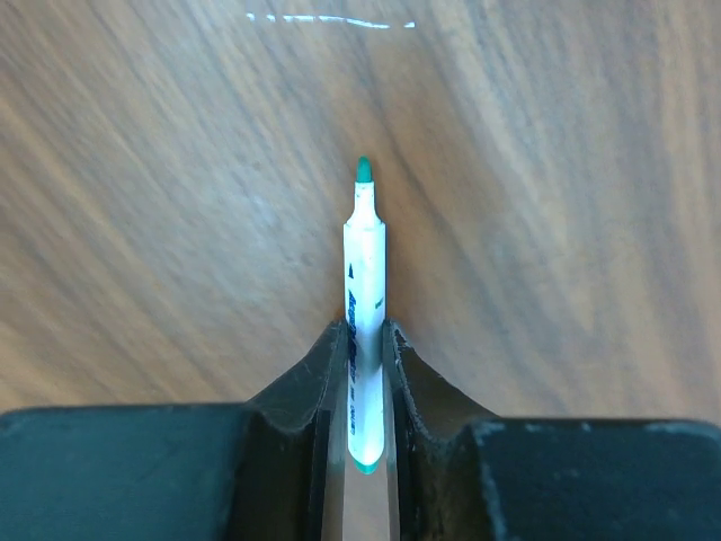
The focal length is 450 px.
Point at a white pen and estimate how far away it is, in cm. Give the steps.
Position in the image: (364, 231)
Edges: (346, 315), (384, 315)
Apparent size = 384 - 346 = 38 px
Real size ≈ 1.2 cm
Depth = focal length · real size / apparent size = 450 · 1.2 / 38 = 14.2 cm
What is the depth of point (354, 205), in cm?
13.6
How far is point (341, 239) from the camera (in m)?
0.140
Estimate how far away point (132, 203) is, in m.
0.137
